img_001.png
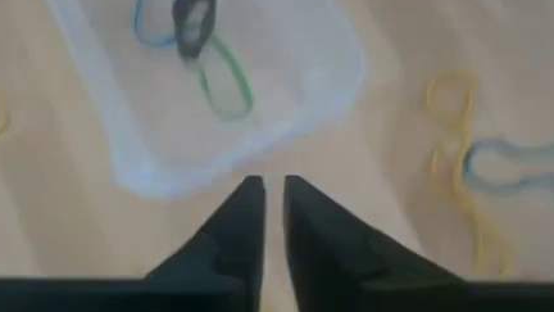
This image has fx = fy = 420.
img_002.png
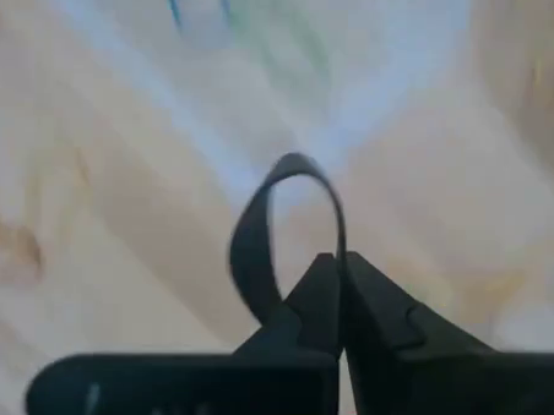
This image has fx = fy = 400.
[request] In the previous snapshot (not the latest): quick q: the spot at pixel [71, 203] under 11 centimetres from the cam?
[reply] no
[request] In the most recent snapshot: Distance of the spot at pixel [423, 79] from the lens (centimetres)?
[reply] Looks like 24.6 centimetres.
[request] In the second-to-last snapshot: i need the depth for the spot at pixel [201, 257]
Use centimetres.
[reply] 6.6 centimetres.
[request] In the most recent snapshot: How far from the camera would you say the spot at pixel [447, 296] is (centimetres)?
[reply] 26.1 centimetres, roughly.
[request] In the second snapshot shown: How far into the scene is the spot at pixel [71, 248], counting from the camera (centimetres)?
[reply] It's 25.4 centimetres away.
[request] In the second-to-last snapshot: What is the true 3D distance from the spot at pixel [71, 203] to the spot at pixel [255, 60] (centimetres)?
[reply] roughly 15.5 centimetres
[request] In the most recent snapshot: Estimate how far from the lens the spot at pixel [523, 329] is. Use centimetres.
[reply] The spot at pixel [523, 329] sits about 26.4 centimetres away.
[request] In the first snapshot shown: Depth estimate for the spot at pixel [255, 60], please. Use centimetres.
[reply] It's about 28.5 centimetres away.
